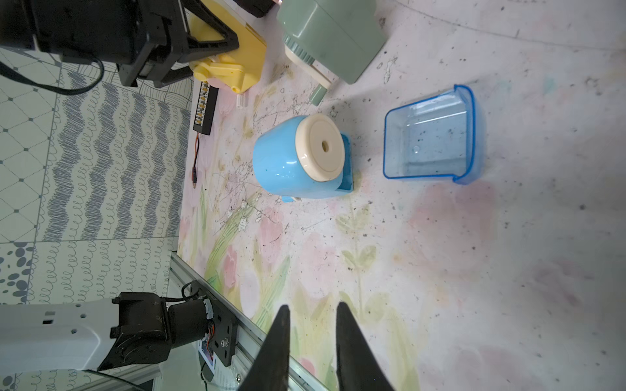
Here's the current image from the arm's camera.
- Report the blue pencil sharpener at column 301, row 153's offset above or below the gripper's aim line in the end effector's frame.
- 41 millimeters up.
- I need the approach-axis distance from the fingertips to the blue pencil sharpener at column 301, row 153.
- Approximately 88 millimeters.
